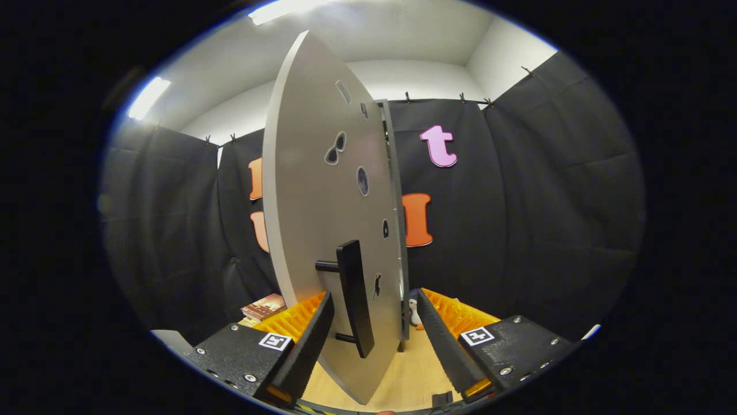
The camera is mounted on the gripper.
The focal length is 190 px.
The spot at pixel (427,180) lies at roughly 0.897 metres from the camera.
The camera sees the spot at pixel (474,161) at a depth of 0.856 metres.
Comparing the spot at pixel (525,146) and the spot at pixel (471,136), the smaller distance from the camera belongs to the spot at pixel (525,146).
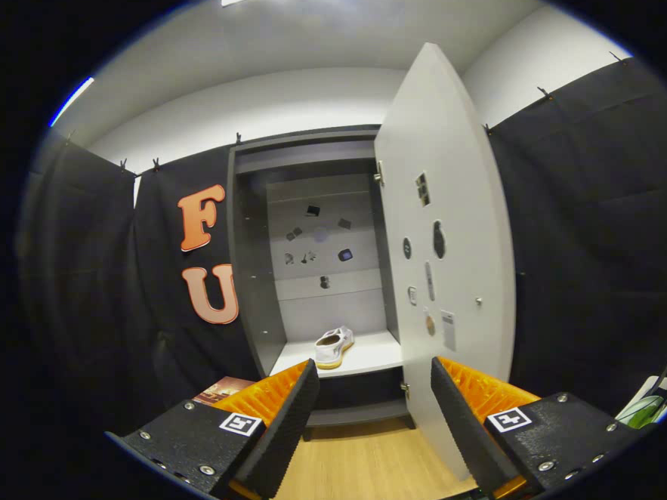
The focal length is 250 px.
The hinges at (378,176) lies at roughly 0.512 metres from the camera.
The camera sees the pale shelf at (372,353) at a depth of 0.580 metres.
Comparing the cabinet at (308,258) and the door at (448,251), the smaller distance from the camera belongs to the door.
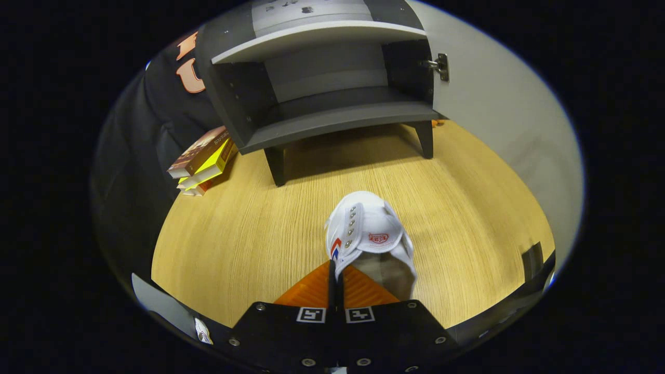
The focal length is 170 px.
The cabinet at (333,89) lies at roughly 0.406 metres from the camera.
The camera sees the desk at (234,249) at a depth of 0.245 metres.
Comparing the spot at pixel (347,186) and the spot at pixel (281,282), the smaller distance from the camera belongs to the spot at pixel (281,282).
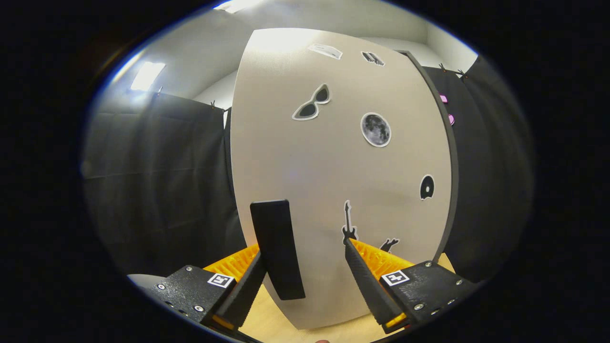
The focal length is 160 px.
The flat black rectangular handle at (277,247) lies at roughly 0.115 metres from the camera.
The camera sees the spot at pixel (219,140) at a depth of 1.009 metres.
Comparing the spot at pixel (232,220) and the spot at pixel (179,214), the smaller distance from the camera belongs to the spot at pixel (179,214).
